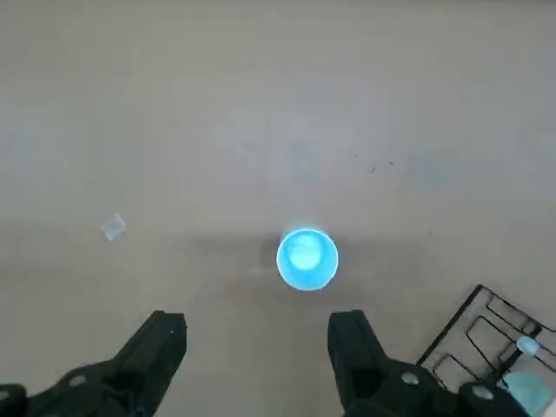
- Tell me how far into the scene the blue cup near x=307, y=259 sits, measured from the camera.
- 55.9 centimeters
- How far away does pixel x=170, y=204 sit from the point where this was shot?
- 57.9 centimeters
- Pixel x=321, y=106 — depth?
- 55.9 centimeters
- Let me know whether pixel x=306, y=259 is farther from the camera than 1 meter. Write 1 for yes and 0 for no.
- 0
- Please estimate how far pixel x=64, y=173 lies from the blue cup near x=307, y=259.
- 44.5 centimeters
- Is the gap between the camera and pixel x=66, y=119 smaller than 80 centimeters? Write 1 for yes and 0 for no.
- 1
